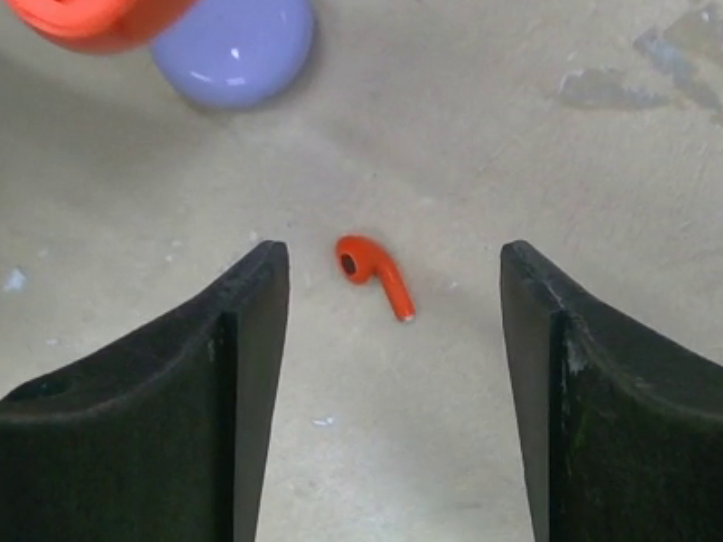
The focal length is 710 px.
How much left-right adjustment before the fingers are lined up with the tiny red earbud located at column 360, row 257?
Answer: Left: 1.1 centimeters.
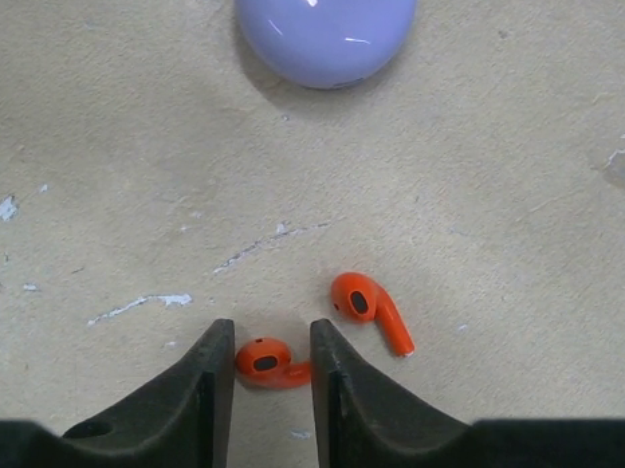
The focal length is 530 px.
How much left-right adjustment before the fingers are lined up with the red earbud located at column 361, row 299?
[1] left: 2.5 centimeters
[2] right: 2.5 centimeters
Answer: [2]
